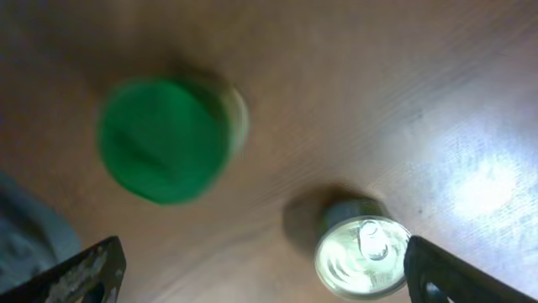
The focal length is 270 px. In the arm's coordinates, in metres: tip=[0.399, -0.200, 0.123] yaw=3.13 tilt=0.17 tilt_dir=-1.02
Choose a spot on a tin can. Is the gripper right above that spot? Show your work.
Tin can: pixel (365, 239)
Where the gripper would land: (282, 149)
Gap right in the image ≈ 0.063 m
Gap up in the image ≈ -0.058 m
Image right, in the arm's axes = (cos(yaw), sin(yaw)) = (cos(3.13), sin(3.13)) = (-1.000, 0.012)
Image up, in the arm's axes = (-sin(yaw), cos(yaw)) = (-0.012, -1.000)
Move = gap right × image right + gap up × image up = 0.063 × (-1.000, 0.012) + (-0.058) × (-0.012, -1.000) = (-0.062, 0.059) m
Goal = tip + move = (0.399, -0.200) + (-0.062, 0.059) = (0.337, -0.141) m
Length of the move = √((-0.062)² + 0.059²) = 0.086 m
Lined up (within 0.02 m)? 0.086 ≥ 0.02, so no
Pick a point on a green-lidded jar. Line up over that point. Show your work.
Green-lidded jar: pixel (174, 121)
Where the gripper would land: (282, 149)
Gap right in the image ≈ -0.049 m
Gap up in the image ≈ 0.036 m
Image right, in the arm's axes = (cos(yaw), sin(yaw)) = (cos(3.13), sin(3.13)) = (-1.000, 0.012)
Image up, in the arm's axes = (-sin(yaw), cos(yaw)) = (-0.012, -1.000)
Move = gap right × image right + gap up × image up = -0.049 × (-1.000, 0.012) + 0.036 × (-0.012, -1.000) = (0.049, -0.037) m
Goal = tip + move = (0.399, -0.200) + (0.049, -0.037) = (0.448, -0.237) m
Length of the move = √(0.049² + (-0.037)²) = 0.061 m
Lined up to begin with (within 0.02 m)? 0.061 ≥ 0.02, so no
